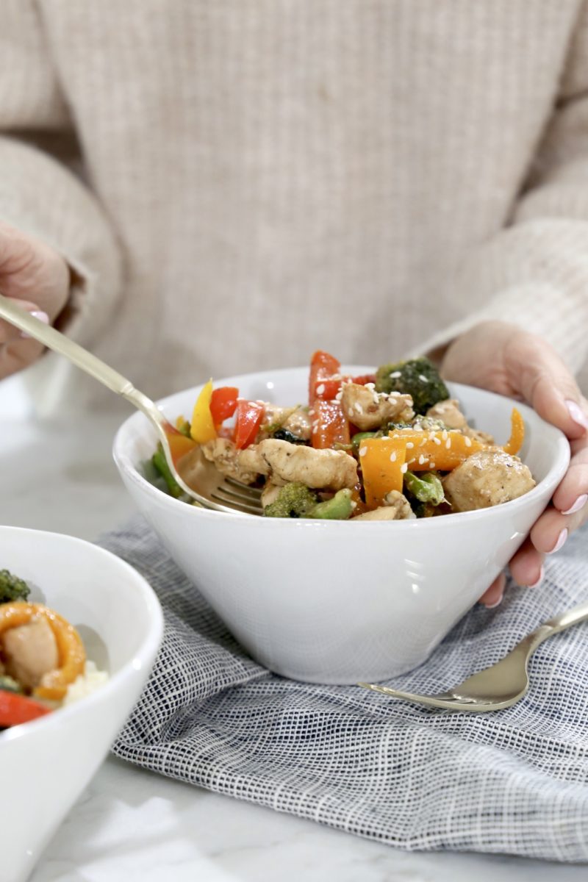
[INFO] approx. length of the cooked chicken piece located at (300, 464): 4.4cm.
[INFO] the yellow bell pepper slice located at (381, 467) width estimate: 1.7cm.
[INFO] the stir fry dish located at (352, 448) span: 14.3cm.
[INFO] depth reading for the yellow bell pepper slice located at (381, 467): 49.6cm.
[INFO] the broccoli floret located at (414, 382) measured width: 3.1cm.
